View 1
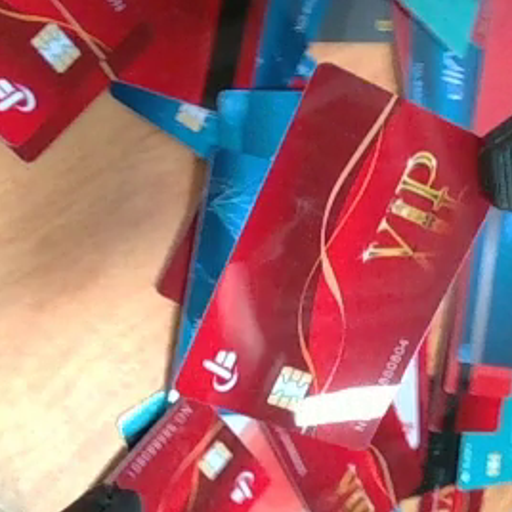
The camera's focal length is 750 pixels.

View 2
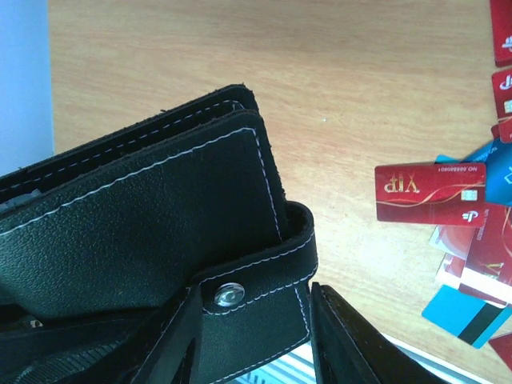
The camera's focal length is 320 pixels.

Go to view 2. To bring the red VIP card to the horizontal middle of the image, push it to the left.
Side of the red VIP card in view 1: right.
